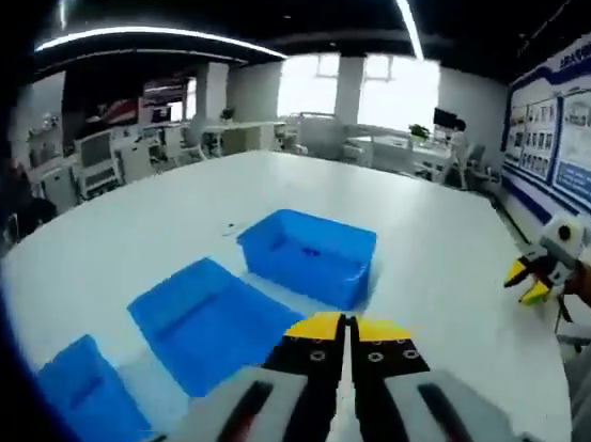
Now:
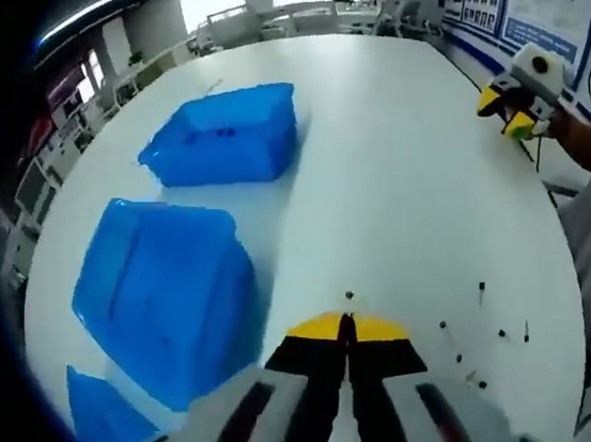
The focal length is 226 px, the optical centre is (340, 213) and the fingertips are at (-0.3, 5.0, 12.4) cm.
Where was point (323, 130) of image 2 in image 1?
[387, 280]
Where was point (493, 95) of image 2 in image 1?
[520, 267]
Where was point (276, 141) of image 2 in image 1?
[353, 282]
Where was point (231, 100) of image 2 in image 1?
[323, 227]
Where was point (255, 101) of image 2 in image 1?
[342, 237]
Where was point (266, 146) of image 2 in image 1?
[345, 283]
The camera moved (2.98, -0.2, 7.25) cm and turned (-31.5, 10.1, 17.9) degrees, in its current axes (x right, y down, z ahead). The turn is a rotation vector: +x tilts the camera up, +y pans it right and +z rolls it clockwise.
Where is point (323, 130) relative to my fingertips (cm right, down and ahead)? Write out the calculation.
In image 1: (387, 280)
Lens distortion: too large to triangulate
Depth ~ 24.6 cm
Right of the camera ~ -2.0 cm
Down from the camera ~ -9.5 cm
Offset = (right, down, depth) - fingertips = (-2.0, -9.5, 24.6) - (-0.3, 5.0, 12.4) = (-1.7, -14.5, 12.2) cm
If I closed now, would that point be between the fingertips? no
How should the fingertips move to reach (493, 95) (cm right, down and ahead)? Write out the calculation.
In image 1: (520, 267)
Lens distortion: too large to triangulate
Depth ~ 18.3 cm
Right of the camera ~ 17.0 cm
Down from the camera ~ -13.2 cm
Offset = (right, down, depth) - fingertips = (17.0, -13.2, 18.3) - (-0.3, 5.0, 12.4) = (17.3, -18.2, 5.9) cm
If I closed now, would that point be between the fingertips? no
